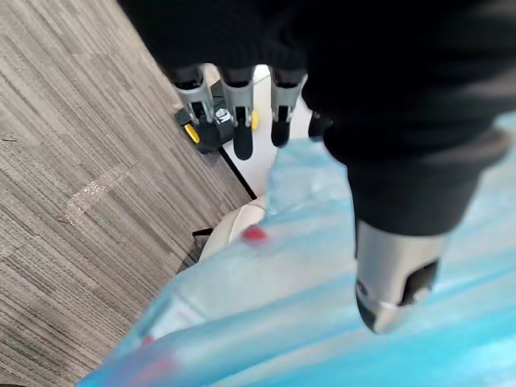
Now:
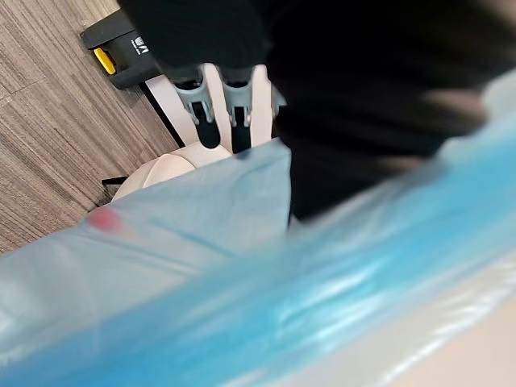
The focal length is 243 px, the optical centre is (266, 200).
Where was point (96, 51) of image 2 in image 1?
[186, 126]
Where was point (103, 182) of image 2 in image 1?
[193, 234]
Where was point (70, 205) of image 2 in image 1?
[169, 257]
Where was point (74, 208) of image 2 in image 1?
[172, 258]
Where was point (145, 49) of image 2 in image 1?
[223, 119]
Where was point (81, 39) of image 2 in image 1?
[175, 119]
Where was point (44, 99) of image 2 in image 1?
[152, 170]
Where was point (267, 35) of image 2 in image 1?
on the gripper
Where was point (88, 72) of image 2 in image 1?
[180, 143]
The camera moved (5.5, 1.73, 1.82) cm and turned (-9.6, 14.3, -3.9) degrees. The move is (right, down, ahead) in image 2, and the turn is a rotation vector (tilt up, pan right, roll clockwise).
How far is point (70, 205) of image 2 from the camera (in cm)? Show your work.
Same point in image 1: (169, 257)
Lens distortion: small
Corrected for the turn = (169, 257) rotated by (9.6, -14.3, 3.9) degrees = (90, 211)
Shift in x = 90 - 70 = 20 px
Pixels from centre = 90 - 266 = -176 px
Depth = (focal length × move right - pixels from centre × move ahead) / shift = (243 × 5.5 - (-176) × 1.82) / 20 = (1336.5 - (-320.32)) / 20 = 1656.82 / 20 = 82.8 cm
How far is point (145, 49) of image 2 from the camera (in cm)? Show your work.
Same point in image 1: (223, 119)
Lens distortion: small
Corrected for the turn = (223, 119) rotated by (9.6, -14.3, 3.9) degrees = (158, 56)
Shift in x = 158 - 145 = 13 px
Pixels from centre = 158 - 266 = -108 px
Depth = (focal length × move right - pixels from centre × move ahead) / shift = (243 × 5.5 - (-108) × 1.82) / 13 = (1336.5 - (-196.56)) / 13 = 1533.06 / 13 = 117.9 cm
